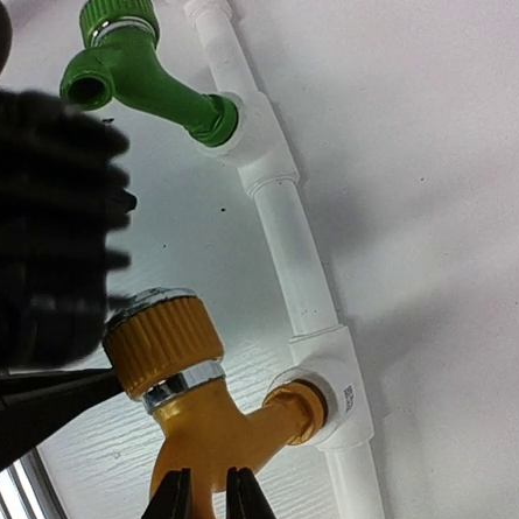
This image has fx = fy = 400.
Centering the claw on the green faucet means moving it 3.9 centimetres left and 10.2 centimetres up.
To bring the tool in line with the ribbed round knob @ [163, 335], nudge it left.
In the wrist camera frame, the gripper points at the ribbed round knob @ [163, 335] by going up.
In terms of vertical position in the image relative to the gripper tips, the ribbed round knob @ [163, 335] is further up.
